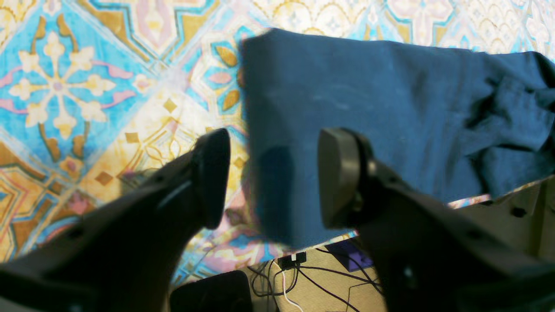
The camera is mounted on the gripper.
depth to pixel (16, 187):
15 cm
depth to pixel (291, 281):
110 cm
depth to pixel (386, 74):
20 cm
